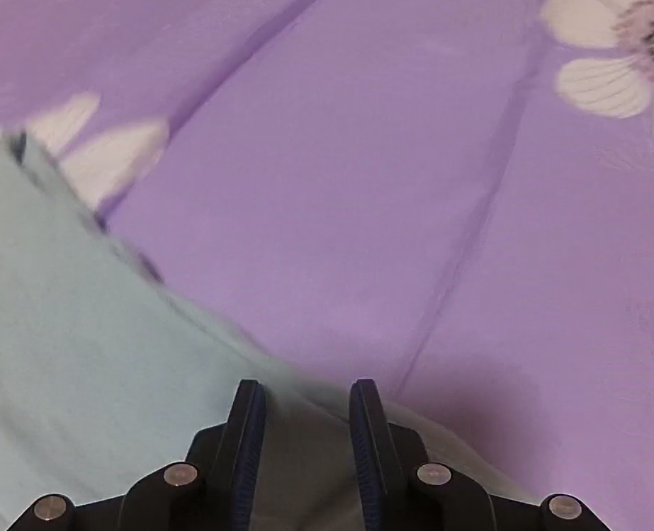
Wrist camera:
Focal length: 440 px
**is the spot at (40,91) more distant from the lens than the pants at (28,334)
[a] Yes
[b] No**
[a]

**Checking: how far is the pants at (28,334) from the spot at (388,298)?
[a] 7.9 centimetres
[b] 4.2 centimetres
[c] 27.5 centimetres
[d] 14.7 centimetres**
[d]

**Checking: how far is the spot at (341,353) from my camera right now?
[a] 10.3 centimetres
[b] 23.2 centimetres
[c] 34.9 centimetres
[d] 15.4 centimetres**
[d]

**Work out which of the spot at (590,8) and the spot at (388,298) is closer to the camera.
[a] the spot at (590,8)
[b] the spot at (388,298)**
[b]

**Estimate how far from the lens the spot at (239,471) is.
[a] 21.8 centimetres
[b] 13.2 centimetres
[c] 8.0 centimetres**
[c]

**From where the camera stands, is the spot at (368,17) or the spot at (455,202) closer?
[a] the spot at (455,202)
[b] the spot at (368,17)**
[a]

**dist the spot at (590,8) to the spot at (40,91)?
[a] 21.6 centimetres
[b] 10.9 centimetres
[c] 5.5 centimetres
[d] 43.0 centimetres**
[d]

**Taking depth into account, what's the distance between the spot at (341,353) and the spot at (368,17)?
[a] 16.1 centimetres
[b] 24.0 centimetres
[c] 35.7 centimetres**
[b]

